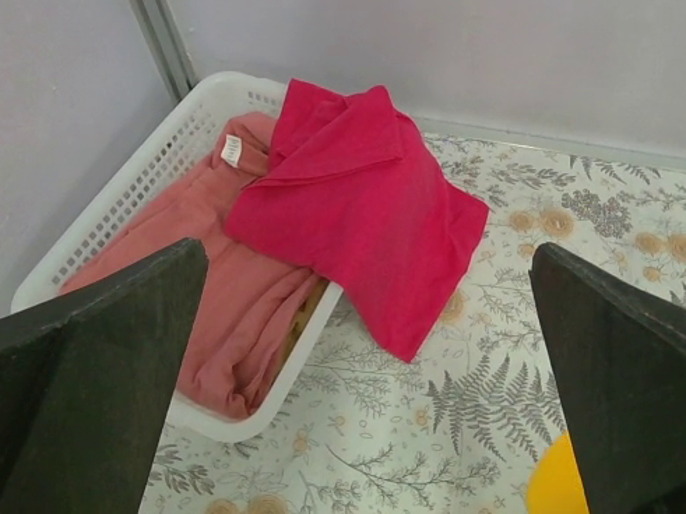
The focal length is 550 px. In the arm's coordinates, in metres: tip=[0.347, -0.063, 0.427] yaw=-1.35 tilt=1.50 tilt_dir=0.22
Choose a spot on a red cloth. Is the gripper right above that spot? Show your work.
Red cloth: pixel (358, 208)
Where the gripper would land: (354, 474)
Gap right in the image ≈ -0.001 m
Gap up in the image ≈ 0.210 m
Image right, in the arm's axes = (cos(yaw), sin(yaw)) = (cos(-1.35), sin(-1.35)) = (0.219, -0.976)
Image up, in the arm's axes = (-sin(yaw), cos(yaw)) = (0.976, 0.219)
Move = gap right × image right + gap up × image up = -0.001 × (0.219, -0.976) + 0.210 × (0.976, 0.219) = (0.205, 0.047) m
Target = tip + move = (0.347, -0.063) + (0.205, 0.047) = (0.552, -0.016) m
Distance to move = √(0.205² + 0.047²) = 0.210 m
Lined up (within 0.02 m)? 0.210 ≥ 0.02, so no
